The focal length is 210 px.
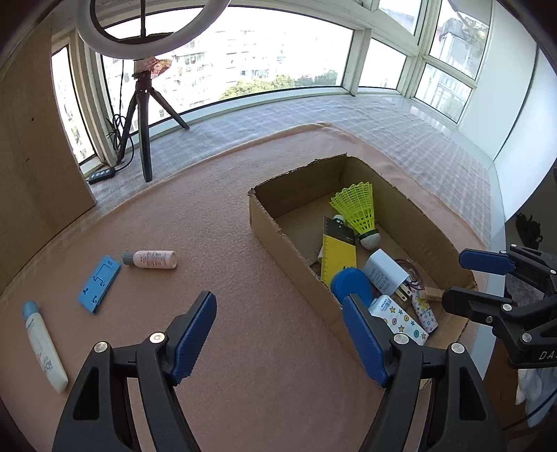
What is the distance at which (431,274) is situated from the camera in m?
0.240

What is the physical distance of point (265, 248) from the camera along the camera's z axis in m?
0.253

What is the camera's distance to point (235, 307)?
0.211 metres

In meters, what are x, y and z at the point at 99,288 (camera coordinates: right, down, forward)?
(-0.225, 0.063, 0.190)

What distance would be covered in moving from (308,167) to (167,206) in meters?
0.205

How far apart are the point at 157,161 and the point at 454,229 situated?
59.4 cm

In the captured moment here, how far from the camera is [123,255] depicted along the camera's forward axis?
211 mm

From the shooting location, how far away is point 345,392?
0.165m

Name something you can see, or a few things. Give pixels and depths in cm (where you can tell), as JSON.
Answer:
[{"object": "pink cloth", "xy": [264, 271], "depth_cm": 23.8}, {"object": "ring light", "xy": [146, 31]}, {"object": "cardboard box", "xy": [278, 243], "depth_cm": 20.7}]

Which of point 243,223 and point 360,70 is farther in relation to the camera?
point 360,70

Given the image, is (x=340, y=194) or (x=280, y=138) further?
(x=280, y=138)

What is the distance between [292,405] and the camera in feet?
0.513

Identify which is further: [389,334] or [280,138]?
[280,138]

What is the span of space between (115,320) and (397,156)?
24.35 inches

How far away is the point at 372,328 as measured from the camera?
0.081 meters

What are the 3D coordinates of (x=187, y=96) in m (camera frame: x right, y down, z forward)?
(-0.233, -0.354, 0.417)

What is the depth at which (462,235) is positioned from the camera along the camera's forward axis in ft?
1.013

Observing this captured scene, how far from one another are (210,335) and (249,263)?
3.65 inches
